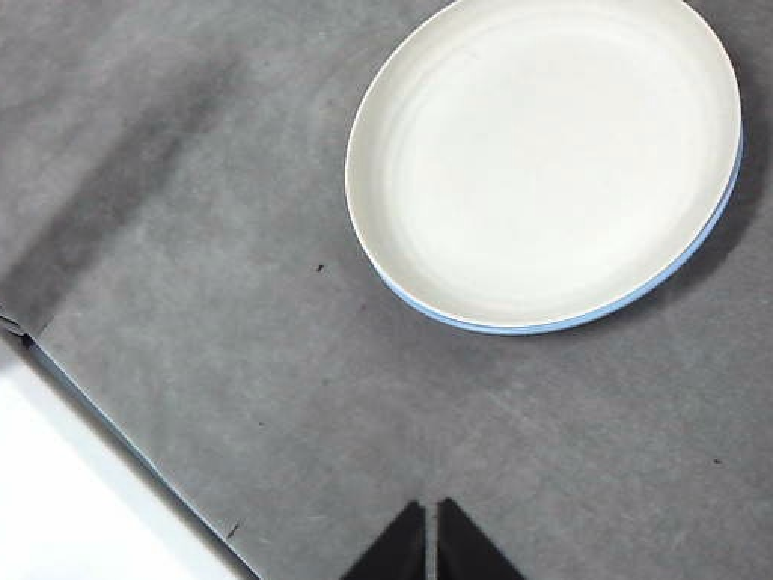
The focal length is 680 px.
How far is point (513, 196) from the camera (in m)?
0.371
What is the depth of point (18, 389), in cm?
45.1
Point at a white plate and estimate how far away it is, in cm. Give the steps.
Location: (544, 151)
Edge pixels: (345, 167), (739, 167)
Apparent span = 739 − 345 = 394 px
Physical span ≈ 20.3 cm
Depth = focal length × physical span ÷ apparent span = 680 × 20.3 ÷ 394 = 35.0 cm
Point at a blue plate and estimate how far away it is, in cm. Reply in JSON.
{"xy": [567, 320], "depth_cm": 31.7}
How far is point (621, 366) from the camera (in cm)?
32.5
